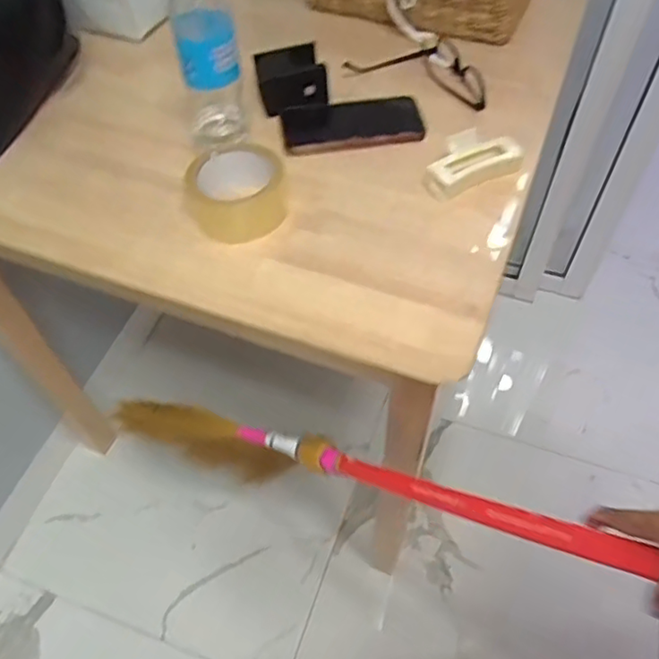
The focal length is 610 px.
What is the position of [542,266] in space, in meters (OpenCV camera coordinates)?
(0.521, -0.155, 1.485)

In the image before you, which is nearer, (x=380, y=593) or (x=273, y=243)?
(x=273, y=243)

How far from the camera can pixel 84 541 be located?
1196mm

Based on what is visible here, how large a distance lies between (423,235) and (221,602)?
82.0 centimetres

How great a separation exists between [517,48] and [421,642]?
99.3cm

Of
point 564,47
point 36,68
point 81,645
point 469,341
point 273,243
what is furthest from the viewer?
point 81,645

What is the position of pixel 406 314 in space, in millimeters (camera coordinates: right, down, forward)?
(71, -14, 566)

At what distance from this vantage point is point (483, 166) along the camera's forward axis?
25.59 inches

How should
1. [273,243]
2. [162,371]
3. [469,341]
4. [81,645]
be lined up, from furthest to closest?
[162,371], [81,645], [273,243], [469,341]

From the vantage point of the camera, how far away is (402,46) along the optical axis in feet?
2.69

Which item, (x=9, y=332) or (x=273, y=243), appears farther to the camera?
(x=9, y=332)

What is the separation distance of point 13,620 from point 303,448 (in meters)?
0.73

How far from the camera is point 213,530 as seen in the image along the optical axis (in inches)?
46.92

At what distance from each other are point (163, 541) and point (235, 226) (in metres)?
0.84

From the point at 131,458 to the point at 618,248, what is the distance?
1.32 meters

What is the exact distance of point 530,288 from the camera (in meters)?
1.53

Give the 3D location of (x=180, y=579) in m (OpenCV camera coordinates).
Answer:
(-0.284, 0.476, 1.153)

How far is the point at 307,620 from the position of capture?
3.608 ft

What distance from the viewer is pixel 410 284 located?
1.923 feet

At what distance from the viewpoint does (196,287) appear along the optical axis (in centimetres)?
58.0

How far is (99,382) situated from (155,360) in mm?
121

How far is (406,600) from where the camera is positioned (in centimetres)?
113.8
